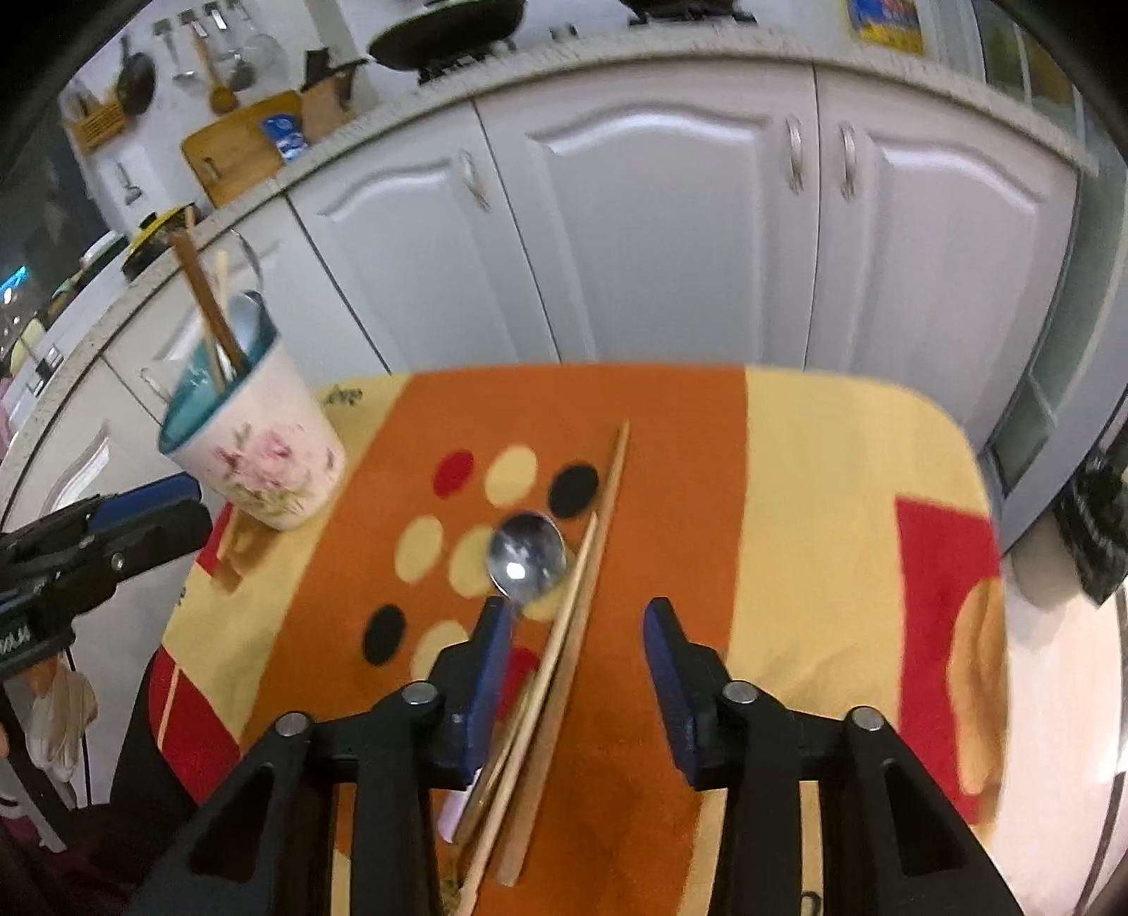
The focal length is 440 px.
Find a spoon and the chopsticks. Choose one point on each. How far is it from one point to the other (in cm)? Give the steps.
Spoon: pixel (527, 556), depth ≈ 19.5 cm
Chopsticks: pixel (574, 645), depth ≈ 18.2 cm
Gap in the image plane ≈ 4.3 cm
Depth gap = 19.5 - 18.2 = 1.3 cm
Straight-line distance = √(gap in the image plane² + depth gap²) = √(4.3² + 1.3²) = 4.5 cm
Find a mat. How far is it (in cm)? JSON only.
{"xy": [832, 493], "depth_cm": 19.2}
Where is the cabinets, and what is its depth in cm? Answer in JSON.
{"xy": [670, 233], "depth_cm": 51.5}
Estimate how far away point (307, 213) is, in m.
0.591
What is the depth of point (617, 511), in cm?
21.9
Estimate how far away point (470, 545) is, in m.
0.230
